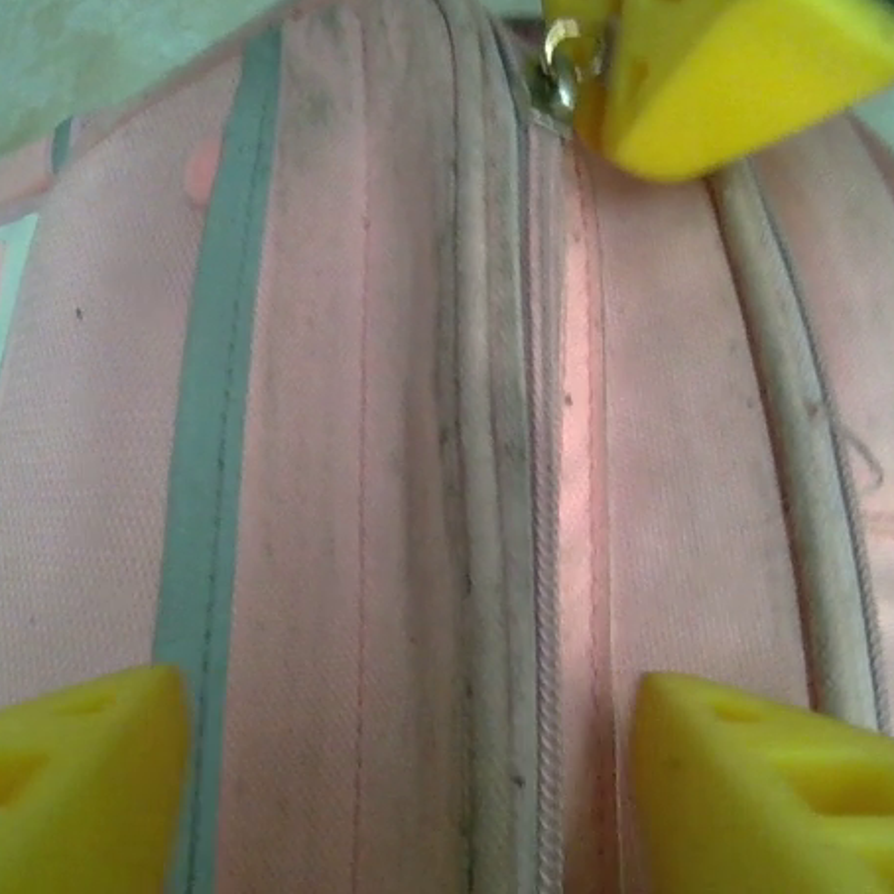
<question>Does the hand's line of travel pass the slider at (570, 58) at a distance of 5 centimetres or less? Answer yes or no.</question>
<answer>no</answer>
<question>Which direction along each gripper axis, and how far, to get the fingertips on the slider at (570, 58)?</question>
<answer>right by 2.5 centimetres, up by 7.1 centimetres, forward by 6.4 centimetres</answer>
